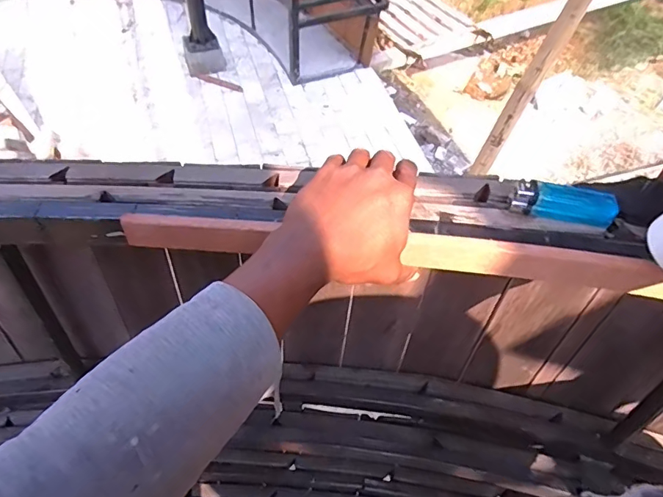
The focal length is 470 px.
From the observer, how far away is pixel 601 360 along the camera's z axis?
1.828 feet

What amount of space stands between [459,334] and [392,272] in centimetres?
22.6

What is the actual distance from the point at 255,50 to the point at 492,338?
241.7 centimetres

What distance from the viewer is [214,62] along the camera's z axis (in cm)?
239.0

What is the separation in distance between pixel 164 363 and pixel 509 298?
38.3 cm

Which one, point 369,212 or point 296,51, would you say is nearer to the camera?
point 369,212

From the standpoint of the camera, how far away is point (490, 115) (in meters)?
2.652

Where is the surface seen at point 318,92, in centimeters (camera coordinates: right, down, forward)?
(-7.2, -78.6, 236.7)

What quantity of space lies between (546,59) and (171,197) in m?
1.589

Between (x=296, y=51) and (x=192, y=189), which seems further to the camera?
(x=296, y=51)

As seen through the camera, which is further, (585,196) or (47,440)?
(585,196)

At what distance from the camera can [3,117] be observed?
1998 mm

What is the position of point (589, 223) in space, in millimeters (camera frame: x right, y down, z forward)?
(216, -21, 414)

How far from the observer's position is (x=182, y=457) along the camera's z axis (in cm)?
24.7

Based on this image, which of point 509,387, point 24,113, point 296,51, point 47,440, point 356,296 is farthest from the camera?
point 296,51

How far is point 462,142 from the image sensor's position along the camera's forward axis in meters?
2.448

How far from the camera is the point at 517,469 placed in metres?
0.602

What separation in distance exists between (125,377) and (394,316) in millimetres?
354

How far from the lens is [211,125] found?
211.5 centimetres

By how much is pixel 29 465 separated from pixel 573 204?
0.418 metres

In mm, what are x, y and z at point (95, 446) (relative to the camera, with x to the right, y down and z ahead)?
(-115, 96, 218)

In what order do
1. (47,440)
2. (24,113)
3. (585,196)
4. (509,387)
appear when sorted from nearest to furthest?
(47,440) → (585,196) → (509,387) → (24,113)

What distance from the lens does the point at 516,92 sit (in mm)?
1724
